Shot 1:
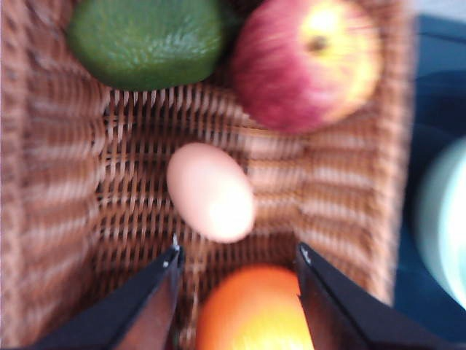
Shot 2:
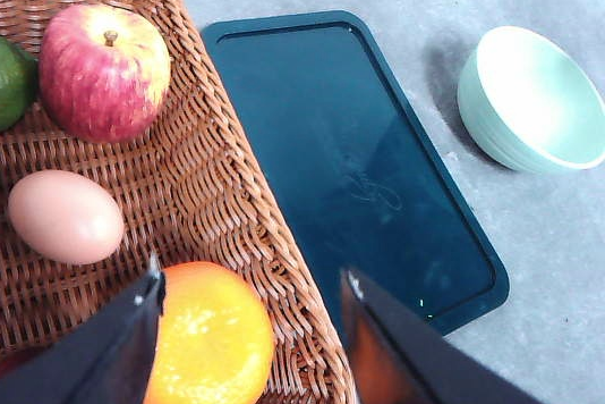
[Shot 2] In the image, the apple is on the left.
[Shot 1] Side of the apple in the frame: right.
